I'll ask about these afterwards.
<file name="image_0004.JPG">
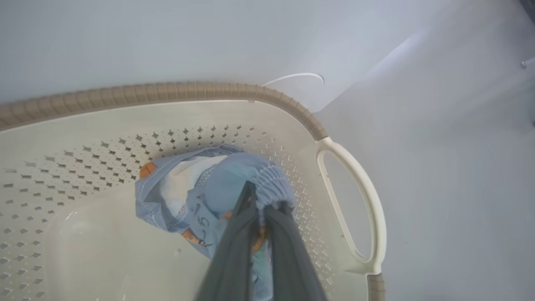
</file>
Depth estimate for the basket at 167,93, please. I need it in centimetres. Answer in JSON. {"value_cm": 15.0}
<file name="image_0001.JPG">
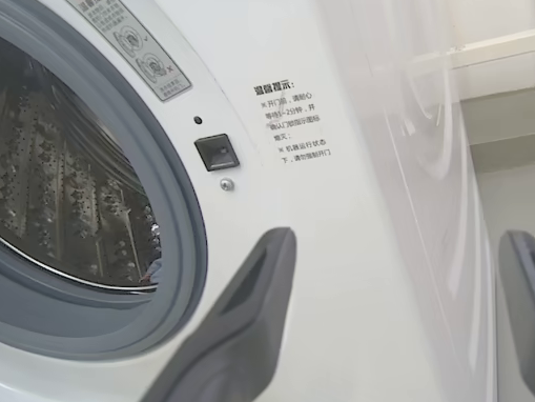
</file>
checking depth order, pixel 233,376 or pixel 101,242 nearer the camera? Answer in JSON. {"value": "pixel 233,376"}
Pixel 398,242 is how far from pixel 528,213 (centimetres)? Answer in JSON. {"value_cm": 72.2}
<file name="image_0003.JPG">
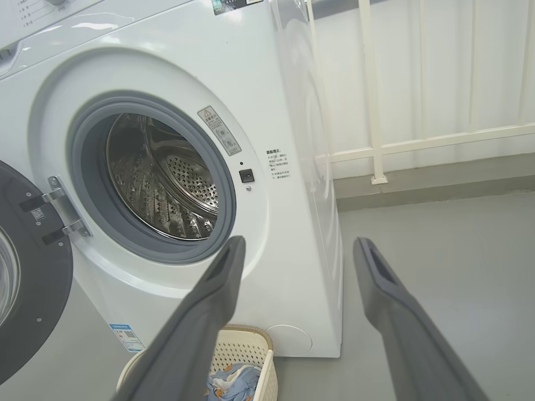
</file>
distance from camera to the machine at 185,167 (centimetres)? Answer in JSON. {"value_cm": 91.5}
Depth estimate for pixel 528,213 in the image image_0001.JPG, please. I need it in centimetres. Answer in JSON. {"value_cm": 89.5}
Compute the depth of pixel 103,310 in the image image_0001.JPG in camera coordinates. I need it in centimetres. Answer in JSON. {"value_cm": 53.2}
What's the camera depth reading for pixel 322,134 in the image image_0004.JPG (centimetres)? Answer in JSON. {"value_cm": 18.1}
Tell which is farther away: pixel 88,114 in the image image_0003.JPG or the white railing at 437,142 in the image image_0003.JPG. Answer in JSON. {"value": "white railing at 437,142 in the image image_0003.JPG"}
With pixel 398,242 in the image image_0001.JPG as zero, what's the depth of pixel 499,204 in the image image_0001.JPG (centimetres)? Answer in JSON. {"value_cm": 66.3}
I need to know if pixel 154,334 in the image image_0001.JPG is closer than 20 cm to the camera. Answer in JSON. {"value": false}
